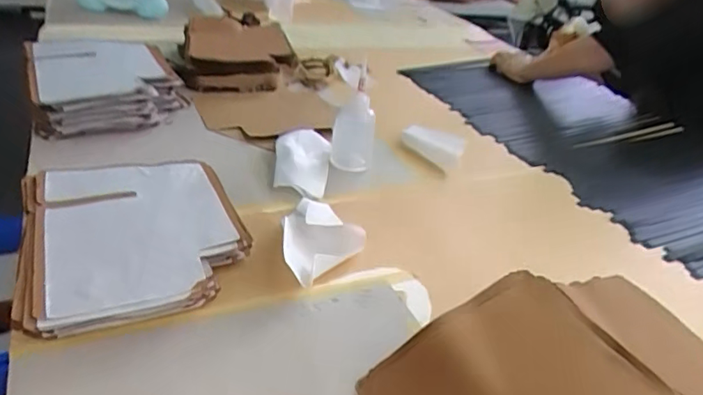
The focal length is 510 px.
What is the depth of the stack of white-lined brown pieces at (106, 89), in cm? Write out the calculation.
Endpoints: (29, 97), (184, 82)
True span ≈ 24.9 cm
Span in the image = sqrt((184 - 29)^2 + (97 - 82)^2) = 156 px
Depth = focal length * true span / span in the image = 510 * 24.9 / 156 = 81.4 cm
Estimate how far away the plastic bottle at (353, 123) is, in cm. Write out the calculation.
Endpoints: (363, 62), (353, 172)
True span ≈ 17.0 cm
Span in the image = sqrt((363 - 353)^2 + (172 - 62)^2) = 110 px
Depth = focal length * true span / span in the image = 510 * 17.0 / 110 = 78.8 cm
